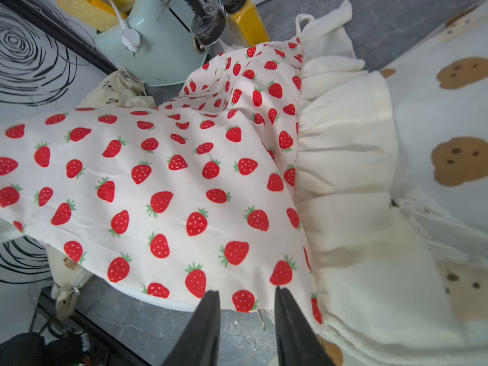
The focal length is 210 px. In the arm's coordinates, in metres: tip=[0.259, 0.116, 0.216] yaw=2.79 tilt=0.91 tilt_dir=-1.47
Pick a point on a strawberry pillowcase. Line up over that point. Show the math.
Strawberry pillowcase: at (158, 193)
Spot straight below the gripper: (294, 283)
Error right in the image ≈ -0.101 m
Error up in the image ≈ 0.065 m
Image right, in the arm's axes = (cos(yaw), sin(yaw)) = (cos(2.79), sin(2.79)) = (-0.939, 0.344)
Image up, in the arm's axes = (-sin(yaw), cos(yaw)) = (-0.344, -0.939)
Move = error right · image right + error up · image up = -0.101 · (-0.939, 0.344) + 0.065 · (-0.344, -0.939) = (0.072, -0.096) m
Goal = tip + move = (0.259, 0.116) + (0.072, -0.096) = (0.331, 0.020) m
Length of the move = √(0.072² + (-0.096)²) = 0.120 m
Lined up to begin with (within 0.02 m)? 0.120 ≥ 0.02, so no
